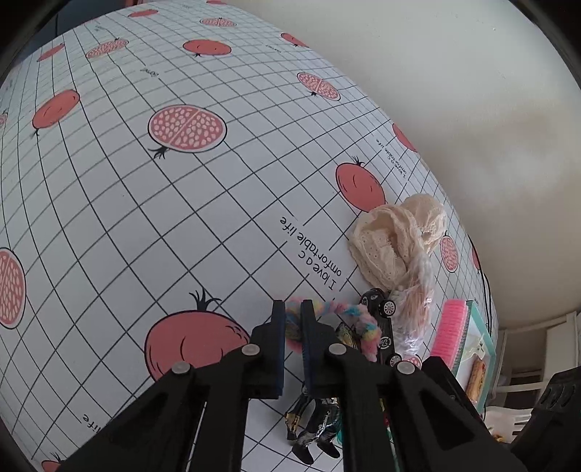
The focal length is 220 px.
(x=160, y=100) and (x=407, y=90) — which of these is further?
(x=407, y=90)

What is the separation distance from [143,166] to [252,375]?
156mm

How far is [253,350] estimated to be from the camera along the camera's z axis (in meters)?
0.077

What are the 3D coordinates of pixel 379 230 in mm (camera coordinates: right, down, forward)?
(80, -17, 187)

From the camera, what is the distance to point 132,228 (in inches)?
4.72

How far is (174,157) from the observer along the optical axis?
144mm

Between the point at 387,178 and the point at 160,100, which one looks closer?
the point at 160,100

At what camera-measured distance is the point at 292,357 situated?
0.144 m

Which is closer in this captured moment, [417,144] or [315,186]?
[315,186]

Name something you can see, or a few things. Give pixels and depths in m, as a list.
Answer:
- table [153,218]: 0.128 m

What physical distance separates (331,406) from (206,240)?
137 mm

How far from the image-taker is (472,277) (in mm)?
320

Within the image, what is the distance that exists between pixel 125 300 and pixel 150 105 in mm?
170

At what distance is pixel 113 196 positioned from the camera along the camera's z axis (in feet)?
0.384

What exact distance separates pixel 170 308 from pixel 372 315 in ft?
0.451

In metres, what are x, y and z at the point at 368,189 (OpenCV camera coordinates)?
(0.086, -0.066, 0.228)

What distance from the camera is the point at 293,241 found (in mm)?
169

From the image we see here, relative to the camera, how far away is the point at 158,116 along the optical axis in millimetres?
145
